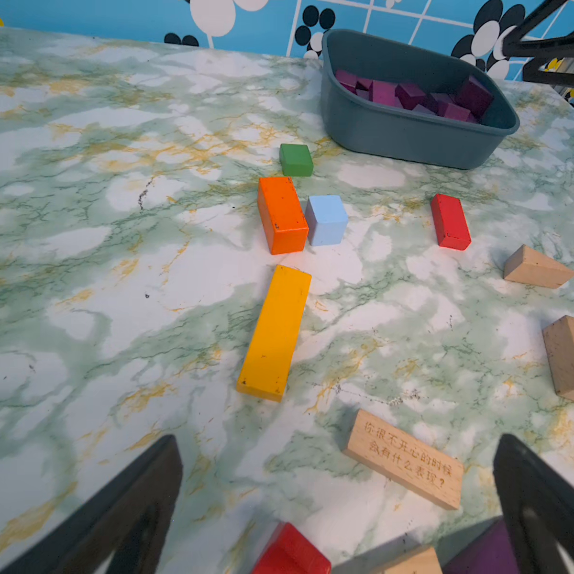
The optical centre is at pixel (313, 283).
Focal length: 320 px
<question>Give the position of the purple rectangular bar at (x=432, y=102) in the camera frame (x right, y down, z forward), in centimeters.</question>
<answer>[14.2, -21.9, 45.3]</answer>
